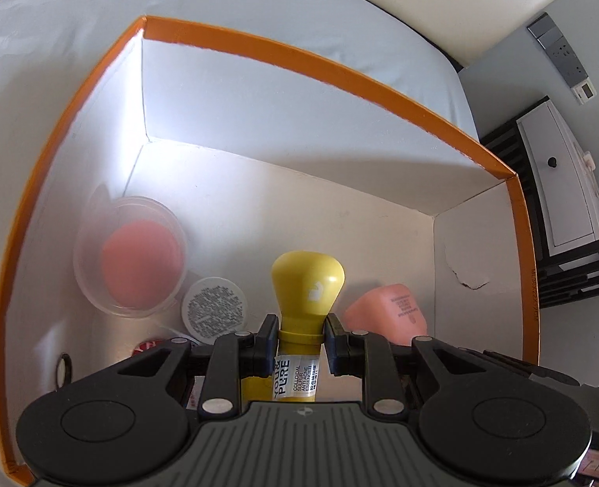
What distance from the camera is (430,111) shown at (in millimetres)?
160

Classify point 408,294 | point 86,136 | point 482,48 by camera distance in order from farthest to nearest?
1. point 482,48
2. point 408,294
3. point 86,136

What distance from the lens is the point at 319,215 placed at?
0.785 feet

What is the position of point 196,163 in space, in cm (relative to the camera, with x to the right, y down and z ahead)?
(-7.9, -6.1, 21.0)

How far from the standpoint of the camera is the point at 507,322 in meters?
0.184

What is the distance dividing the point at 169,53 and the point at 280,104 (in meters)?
0.077

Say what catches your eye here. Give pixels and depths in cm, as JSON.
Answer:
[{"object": "orange-rimmed white box", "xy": [303, 58], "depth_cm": 13.4}, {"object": "yellow bottle", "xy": [306, 287], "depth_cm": 12.9}, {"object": "small tear", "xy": [464, 272], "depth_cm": 23.9}]

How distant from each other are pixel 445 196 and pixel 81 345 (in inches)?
12.15

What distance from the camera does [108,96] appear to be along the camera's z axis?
0.107 meters

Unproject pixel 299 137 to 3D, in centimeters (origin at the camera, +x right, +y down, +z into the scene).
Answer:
(0.0, -7.5, 19.9)

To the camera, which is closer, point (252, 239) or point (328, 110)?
point (328, 110)

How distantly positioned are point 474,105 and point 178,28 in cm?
89.7

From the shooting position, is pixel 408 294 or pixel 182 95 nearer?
pixel 182 95

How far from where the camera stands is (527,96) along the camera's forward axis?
59.0 cm

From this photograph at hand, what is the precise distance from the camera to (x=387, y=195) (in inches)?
10.35

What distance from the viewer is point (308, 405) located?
0.061 metres

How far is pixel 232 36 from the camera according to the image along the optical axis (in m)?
0.120

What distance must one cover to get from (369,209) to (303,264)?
15.1cm
